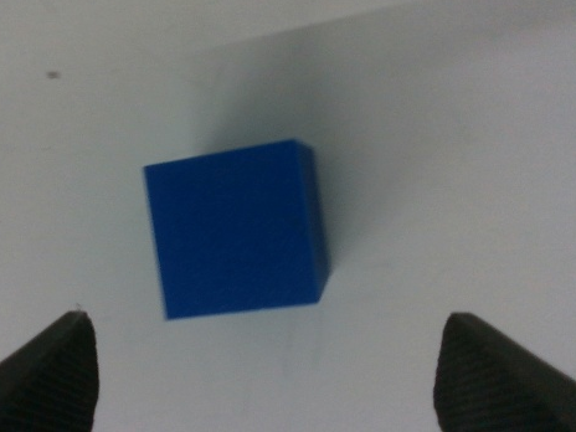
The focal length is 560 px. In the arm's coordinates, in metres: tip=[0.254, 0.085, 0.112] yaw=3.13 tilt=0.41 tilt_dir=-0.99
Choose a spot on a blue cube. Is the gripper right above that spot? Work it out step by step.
Blue cube: at (232, 198)
Going straight down, the gripper lands at: (301, 305)
Gap right in the image ≈ -0.022 m
Gap up in the image ≈ 0.034 m
Image right, in the arm's axes = (cos(yaw), sin(yaw)) = (cos(3.13), sin(3.13)) = (-1.000, 0.012)
Image up, in the arm's axes = (-sin(yaw), cos(yaw)) = (-0.012, -1.000)
Move = gap right · image right + gap up · image up = -0.022 · (-1.000, 0.012) + 0.034 · (-0.012, -1.000) = (0.022, -0.034) m
New position = tip + move = (0.254, 0.085) + (0.022, -0.034) = (0.276, 0.051) m
Distance to move = √(0.022² + (-0.034)²) = 0.040 m
Lined up (within 0.02 m)? 0.040 ≥ 0.02, so no
